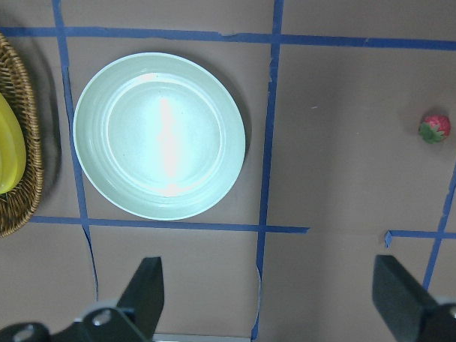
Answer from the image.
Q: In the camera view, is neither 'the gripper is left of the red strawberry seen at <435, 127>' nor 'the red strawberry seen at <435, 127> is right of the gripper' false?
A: yes
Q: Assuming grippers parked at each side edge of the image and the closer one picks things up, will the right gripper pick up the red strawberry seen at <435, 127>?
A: yes
